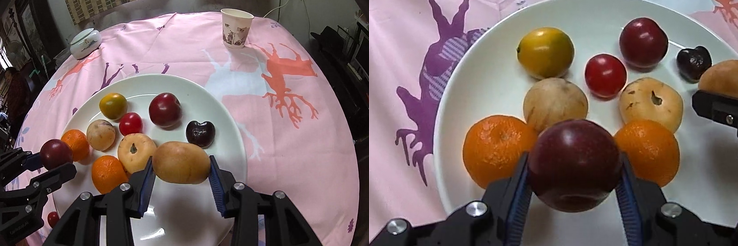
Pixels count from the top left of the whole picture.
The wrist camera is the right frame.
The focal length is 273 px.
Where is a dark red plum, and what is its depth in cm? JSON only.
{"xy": [573, 164], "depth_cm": 9.5}
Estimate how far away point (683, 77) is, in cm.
22.6
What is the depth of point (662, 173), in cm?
14.5
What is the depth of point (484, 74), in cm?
18.8
